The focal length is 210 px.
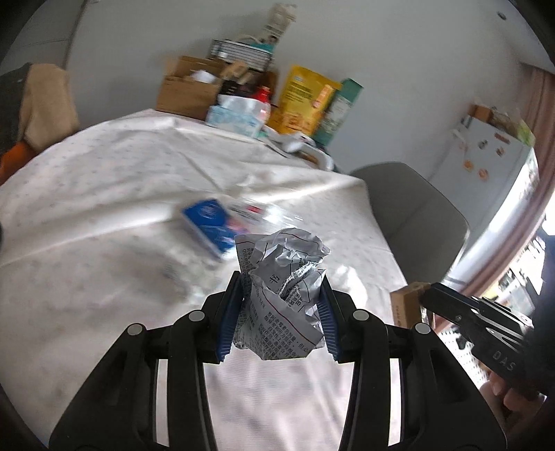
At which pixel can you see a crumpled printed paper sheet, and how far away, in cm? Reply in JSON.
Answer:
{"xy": [281, 288], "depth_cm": 9.6}

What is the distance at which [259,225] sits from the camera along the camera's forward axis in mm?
236

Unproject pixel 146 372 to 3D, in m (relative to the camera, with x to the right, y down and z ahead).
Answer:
(-0.045, 0.052, 0.049)

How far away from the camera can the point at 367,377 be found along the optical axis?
4.6 cm

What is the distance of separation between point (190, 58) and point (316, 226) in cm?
61.8

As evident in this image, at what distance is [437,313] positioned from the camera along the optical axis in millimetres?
125

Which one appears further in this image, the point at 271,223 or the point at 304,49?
the point at 304,49

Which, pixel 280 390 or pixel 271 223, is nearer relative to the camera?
pixel 280 390

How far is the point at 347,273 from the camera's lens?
0.778 ft

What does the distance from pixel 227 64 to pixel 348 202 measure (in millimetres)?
748

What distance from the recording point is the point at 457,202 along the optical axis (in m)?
0.857

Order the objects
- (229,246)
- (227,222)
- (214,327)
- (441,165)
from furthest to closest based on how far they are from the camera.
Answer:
1. (441,165)
2. (227,222)
3. (229,246)
4. (214,327)

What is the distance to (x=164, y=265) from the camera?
180 mm

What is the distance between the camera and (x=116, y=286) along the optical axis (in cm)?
13.9

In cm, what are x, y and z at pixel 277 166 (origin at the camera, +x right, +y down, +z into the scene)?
(0.1, -11.5, 42.8)

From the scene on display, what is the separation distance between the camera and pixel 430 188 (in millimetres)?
575

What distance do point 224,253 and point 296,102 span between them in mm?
721

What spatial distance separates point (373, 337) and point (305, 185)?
373mm
